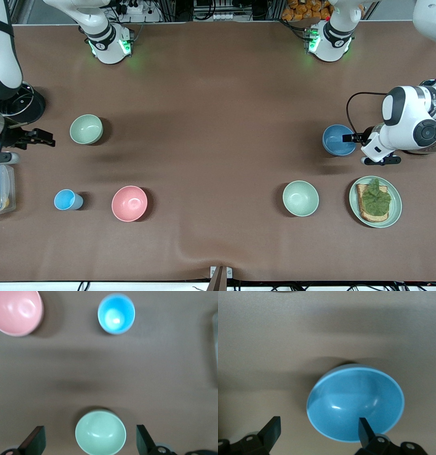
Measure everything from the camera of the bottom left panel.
Prompt: Which ways, and how much each, should the gripper shift so its fingertips land on the green bowl near (100, 433)?
Response: right 1.1 cm, down 15.5 cm and forward 27.1 cm

